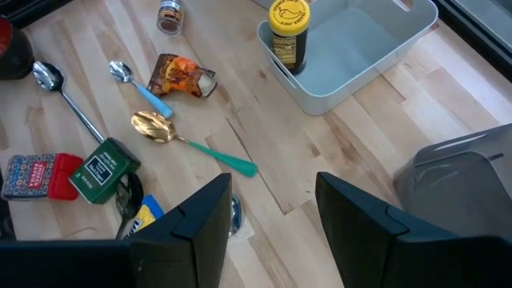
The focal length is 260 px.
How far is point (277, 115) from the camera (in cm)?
38.8
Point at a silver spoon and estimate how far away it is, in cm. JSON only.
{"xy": [49, 75], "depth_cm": 44.4}
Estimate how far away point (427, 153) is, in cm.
26.7
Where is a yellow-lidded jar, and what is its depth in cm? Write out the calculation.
Pixel: (289, 12)
Edge pixels: (273, 37), (306, 37)
Apparent size = 306 - 273 = 33 px
True size ~ 4.1 cm
Depth = focal length * true size / apparent size = 260 * 4.1 / 33 = 32.3 cm
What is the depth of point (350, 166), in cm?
35.3
